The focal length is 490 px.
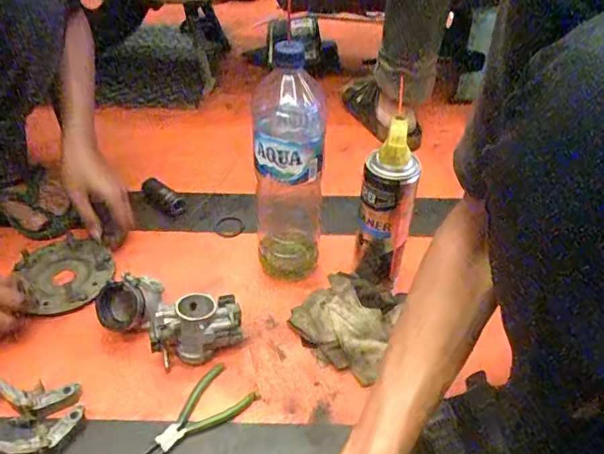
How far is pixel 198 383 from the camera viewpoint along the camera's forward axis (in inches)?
22.29

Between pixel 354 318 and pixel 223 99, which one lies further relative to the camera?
pixel 223 99

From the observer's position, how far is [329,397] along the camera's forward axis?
55.7 cm

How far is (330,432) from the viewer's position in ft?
1.737

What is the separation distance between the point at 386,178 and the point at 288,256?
0.204 metres

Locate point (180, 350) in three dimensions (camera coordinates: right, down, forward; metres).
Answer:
(-0.143, 0.146, 0.578)

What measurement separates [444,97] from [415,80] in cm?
15.0

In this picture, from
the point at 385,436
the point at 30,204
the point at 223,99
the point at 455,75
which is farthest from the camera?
the point at 223,99

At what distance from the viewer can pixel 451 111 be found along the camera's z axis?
1.061 m

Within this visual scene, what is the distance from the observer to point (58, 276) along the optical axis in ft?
2.312

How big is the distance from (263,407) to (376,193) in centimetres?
27.2

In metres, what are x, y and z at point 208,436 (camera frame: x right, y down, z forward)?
(-0.099, 0.223, 0.521)

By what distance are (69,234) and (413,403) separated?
596mm

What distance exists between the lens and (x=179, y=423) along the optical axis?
20.82 inches

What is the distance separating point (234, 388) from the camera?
0.563 m

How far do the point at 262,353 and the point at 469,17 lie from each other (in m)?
0.772

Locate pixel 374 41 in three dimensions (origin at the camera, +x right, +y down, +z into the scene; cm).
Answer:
(21.9, -56.0, 148.4)

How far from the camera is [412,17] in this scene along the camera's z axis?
2.772 feet

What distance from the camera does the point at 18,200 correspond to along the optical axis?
2.531 feet

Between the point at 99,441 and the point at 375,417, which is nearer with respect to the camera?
the point at 375,417

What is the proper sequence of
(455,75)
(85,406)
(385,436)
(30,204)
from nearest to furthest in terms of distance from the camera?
(385,436)
(85,406)
(30,204)
(455,75)

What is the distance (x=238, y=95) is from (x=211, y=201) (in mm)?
518

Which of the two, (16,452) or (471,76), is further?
(471,76)
